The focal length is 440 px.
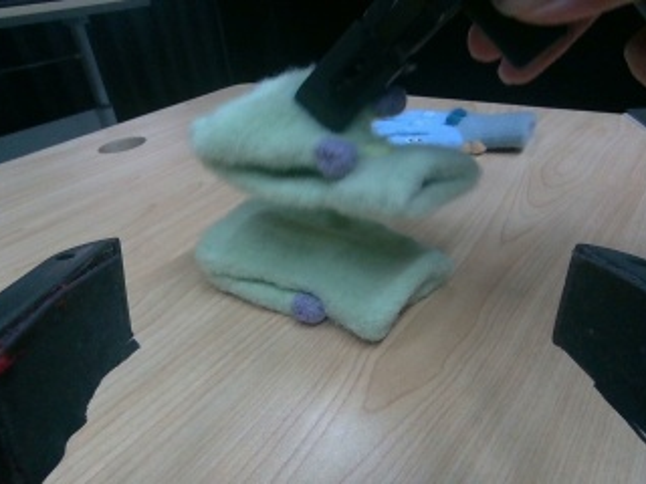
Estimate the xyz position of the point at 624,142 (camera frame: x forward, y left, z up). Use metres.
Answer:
(0.335, -0.224, 0.074)

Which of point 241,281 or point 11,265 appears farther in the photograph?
point 11,265

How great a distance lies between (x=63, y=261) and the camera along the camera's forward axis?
0.258 ft

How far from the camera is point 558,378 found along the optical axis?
6.31 inches

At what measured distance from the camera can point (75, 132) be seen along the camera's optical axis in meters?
1.57

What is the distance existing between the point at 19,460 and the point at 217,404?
0.345 ft

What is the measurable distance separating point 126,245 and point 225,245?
92 millimetres

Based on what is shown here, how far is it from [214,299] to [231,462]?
8.9cm

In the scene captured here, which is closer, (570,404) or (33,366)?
(33,366)

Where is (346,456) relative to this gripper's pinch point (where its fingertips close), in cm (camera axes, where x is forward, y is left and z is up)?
(2.6, -0.4, -6.1)

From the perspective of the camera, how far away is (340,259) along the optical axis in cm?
20.1

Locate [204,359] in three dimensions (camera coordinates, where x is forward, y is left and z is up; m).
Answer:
(0.181, 0.050, -0.049)

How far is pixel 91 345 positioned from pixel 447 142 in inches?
12.31

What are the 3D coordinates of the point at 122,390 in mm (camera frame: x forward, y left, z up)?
(170, 80, -59)

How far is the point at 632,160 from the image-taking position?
30.7 cm

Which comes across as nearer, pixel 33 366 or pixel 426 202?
pixel 33 366

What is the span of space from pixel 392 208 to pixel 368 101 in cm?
4.0

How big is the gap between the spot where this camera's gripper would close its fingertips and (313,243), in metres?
0.10

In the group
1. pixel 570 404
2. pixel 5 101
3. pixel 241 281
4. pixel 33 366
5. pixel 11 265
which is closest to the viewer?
pixel 33 366

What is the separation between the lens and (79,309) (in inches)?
2.95

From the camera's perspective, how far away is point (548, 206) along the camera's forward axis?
265 mm

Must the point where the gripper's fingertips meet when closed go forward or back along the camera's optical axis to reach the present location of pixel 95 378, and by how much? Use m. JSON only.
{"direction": "back", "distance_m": 0.034}

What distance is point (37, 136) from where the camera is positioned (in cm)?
150.0

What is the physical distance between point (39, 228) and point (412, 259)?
0.858ft

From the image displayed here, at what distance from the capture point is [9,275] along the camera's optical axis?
0.822ft

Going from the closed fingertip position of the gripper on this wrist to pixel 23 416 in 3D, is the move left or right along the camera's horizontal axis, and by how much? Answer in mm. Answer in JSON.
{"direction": "left", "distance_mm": 47}

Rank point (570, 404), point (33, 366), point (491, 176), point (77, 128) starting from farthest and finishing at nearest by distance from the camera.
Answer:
point (77, 128) > point (491, 176) > point (570, 404) > point (33, 366)
